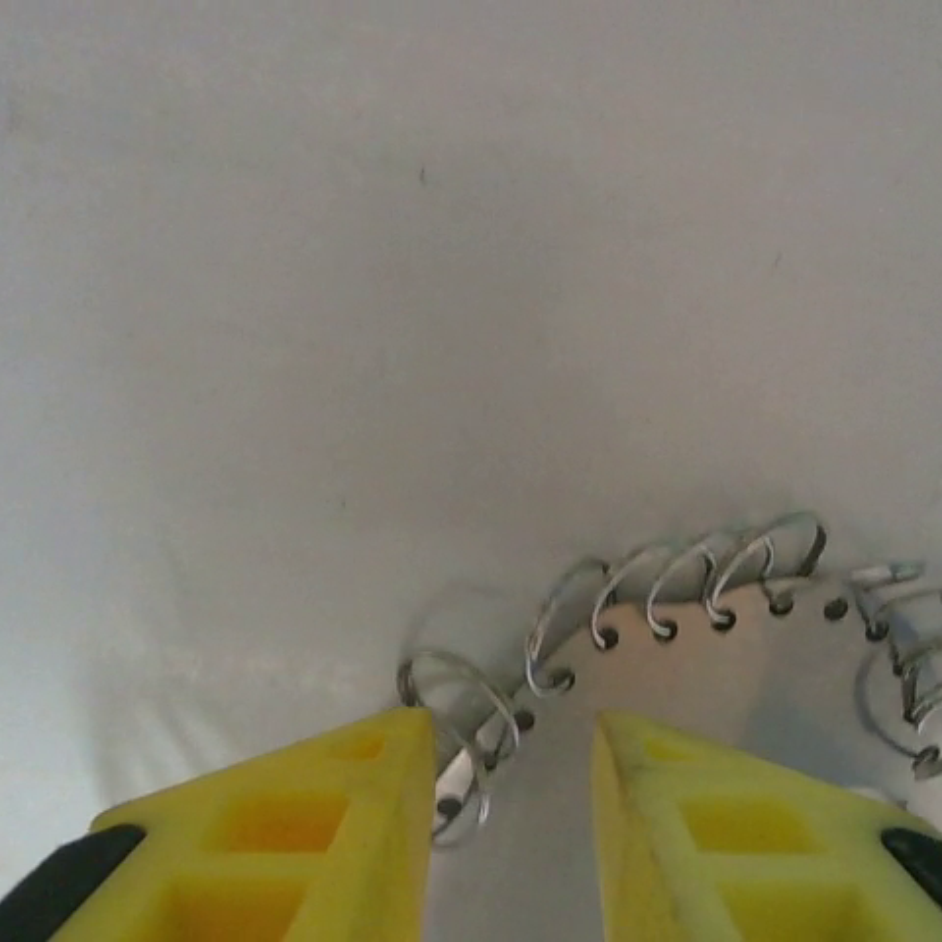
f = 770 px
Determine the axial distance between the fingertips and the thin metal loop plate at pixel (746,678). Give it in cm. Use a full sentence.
The remaining forward travel before the fingers are even with the thin metal loop plate at pixel (746,678) is 3.5 cm.

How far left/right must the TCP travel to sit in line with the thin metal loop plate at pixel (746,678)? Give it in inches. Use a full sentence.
The side offset from the fingertips to the thin metal loop plate at pixel (746,678) works out to 1.6 in to the right.

